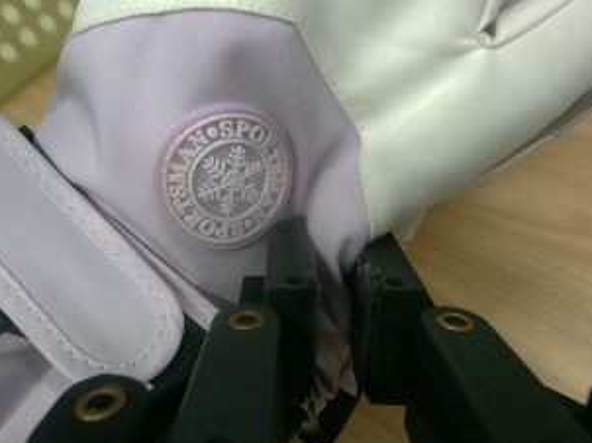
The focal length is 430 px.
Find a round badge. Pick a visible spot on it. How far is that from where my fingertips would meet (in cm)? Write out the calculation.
Where the fingertips would meet: at (317, 259), depth: about 11.2 cm
Round badge: at (228, 175), depth: about 8.5 cm
Forward = object depth - fingertip depth = 8.5 - 11.2 = -2.7 cm
Right of the fingertips: about -2.0 cm
Down from the fingertips: about -1.8 cm
Straight-line distance = sqrt(forward^2 + right^2 + down^2) = sqrt((-2.7)^2 + (-2.0)^2 + (-1.8)^2) = 3.8 cm
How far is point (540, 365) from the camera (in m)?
0.147
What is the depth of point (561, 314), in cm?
15.4
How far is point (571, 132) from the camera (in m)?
0.192
